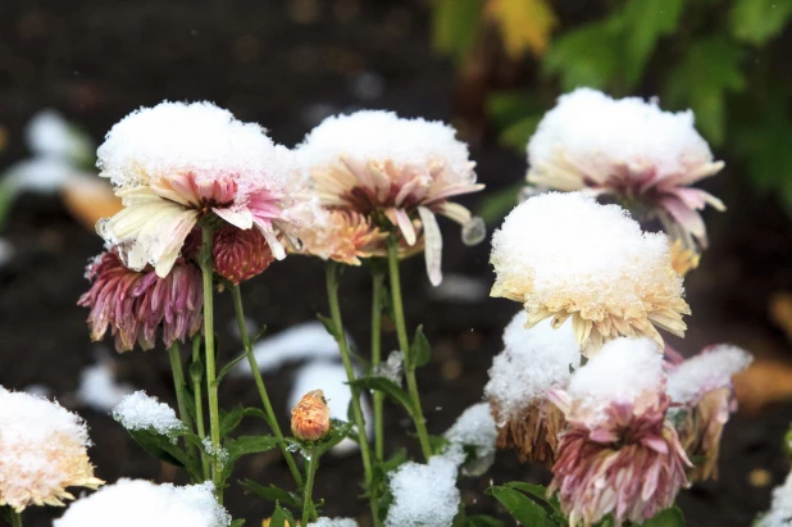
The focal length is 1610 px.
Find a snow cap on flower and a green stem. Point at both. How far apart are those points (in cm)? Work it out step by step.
Snow cap on flower: at (192, 180), depth ≈ 50.8 cm
Green stem: at (210, 357), depth ≈ 52.5 cm
Difference in the image plane ≈ 5.7 cm
Depth difference = 52.5 - 50.8 = 1.7 cm
Distance = sqrt(difference in the image plane^2 + depth difference^2) = sqrt(5.7^2 + 1.7^2) = 5.9 cm
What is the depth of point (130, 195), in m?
0.51
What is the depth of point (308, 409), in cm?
50.8
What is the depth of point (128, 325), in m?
0.54
